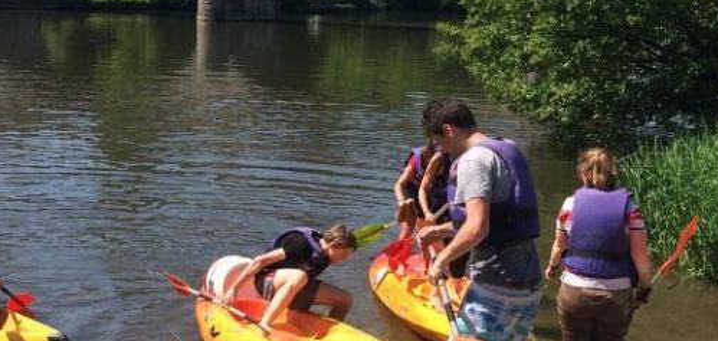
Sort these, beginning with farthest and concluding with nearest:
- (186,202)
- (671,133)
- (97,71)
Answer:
(97,71), (671,133), (186,202)

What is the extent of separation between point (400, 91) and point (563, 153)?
29.0 ft

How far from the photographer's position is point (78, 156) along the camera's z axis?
16817mm

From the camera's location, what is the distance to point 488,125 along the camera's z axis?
2093cm

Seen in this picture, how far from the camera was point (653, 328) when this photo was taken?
9609 mm

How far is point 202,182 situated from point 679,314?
709cm

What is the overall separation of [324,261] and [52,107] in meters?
14.7

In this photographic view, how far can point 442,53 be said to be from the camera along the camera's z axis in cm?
1889

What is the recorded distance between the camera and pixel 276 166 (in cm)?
1663

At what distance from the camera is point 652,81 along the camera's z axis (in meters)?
16.1

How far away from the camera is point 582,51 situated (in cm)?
1601

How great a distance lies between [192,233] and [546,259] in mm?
3643

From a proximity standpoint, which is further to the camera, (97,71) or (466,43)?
(97,71)

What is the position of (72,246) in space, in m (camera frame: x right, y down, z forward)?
(-2.82, 0.75, 11.83)

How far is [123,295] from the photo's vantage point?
10.3m

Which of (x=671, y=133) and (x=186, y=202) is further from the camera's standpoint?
(x=671, y=133)

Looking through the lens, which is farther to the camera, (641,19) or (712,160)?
(641,19)

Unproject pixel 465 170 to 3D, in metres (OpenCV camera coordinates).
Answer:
(0.49, 0.00, 5.55)

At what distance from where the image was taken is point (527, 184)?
574cm

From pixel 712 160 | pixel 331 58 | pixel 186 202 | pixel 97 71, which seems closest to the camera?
pixel 712 160

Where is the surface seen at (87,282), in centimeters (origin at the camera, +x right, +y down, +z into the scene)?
(-241, 99, 1066)

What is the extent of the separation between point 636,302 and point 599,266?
0.37m

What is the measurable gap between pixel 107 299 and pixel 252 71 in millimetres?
20672
